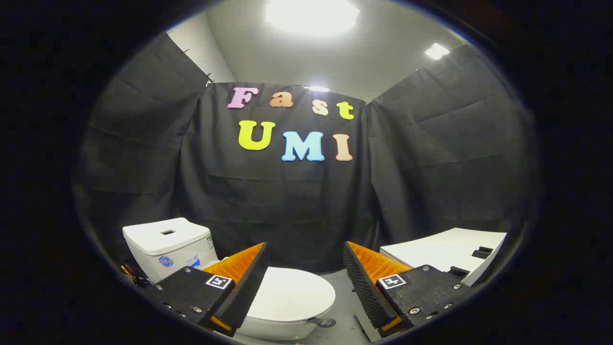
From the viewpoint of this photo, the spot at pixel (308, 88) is one hundred fifty-two centimetres away.
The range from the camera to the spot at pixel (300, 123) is one hundred thirty-eight centimetres.
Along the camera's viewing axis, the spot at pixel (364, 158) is one hundred thirty-eight centimetres out.
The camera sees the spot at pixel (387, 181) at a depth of one hundred thirteen centimetres.
